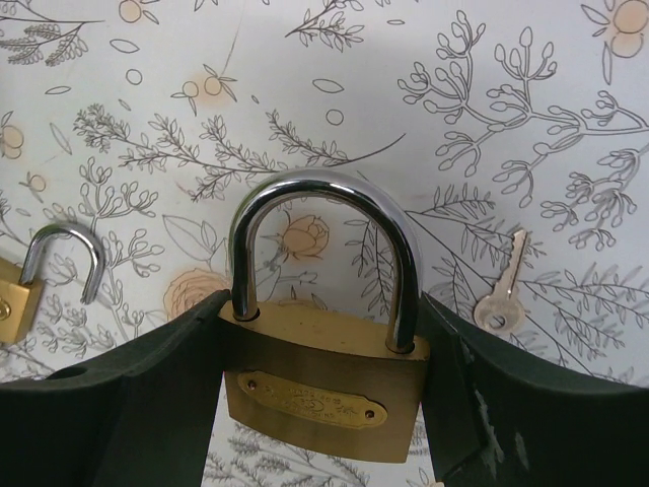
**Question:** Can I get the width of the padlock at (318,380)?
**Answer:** Approximately 2.2 inches

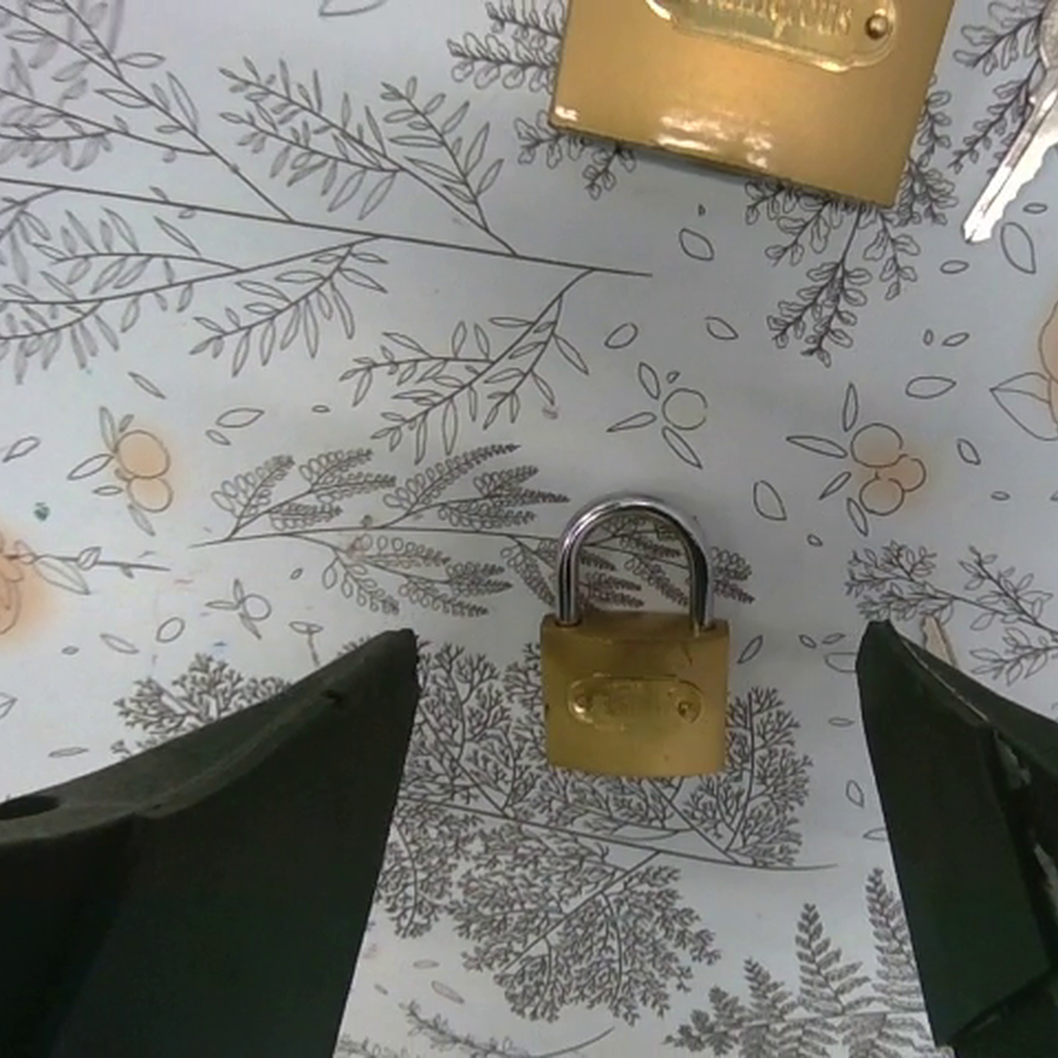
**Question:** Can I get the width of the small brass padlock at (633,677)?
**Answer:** Approximately 1.4 inches

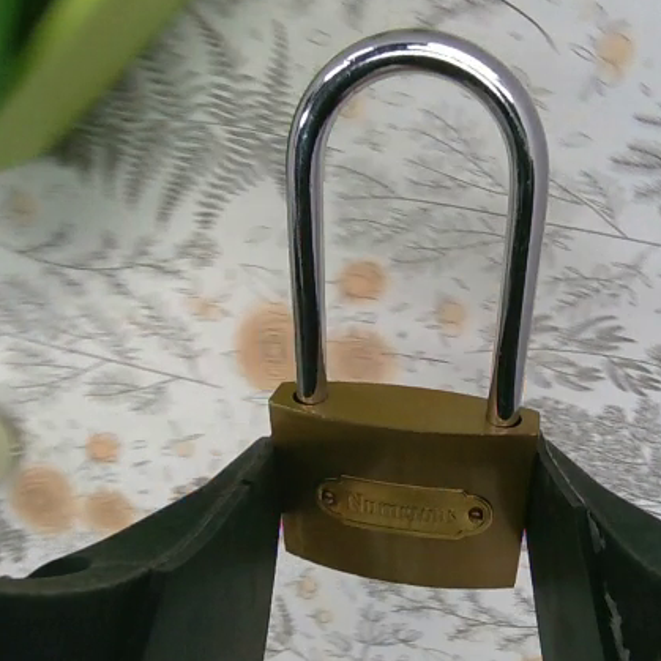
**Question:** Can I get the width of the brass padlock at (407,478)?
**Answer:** Approximately 1.8 inches

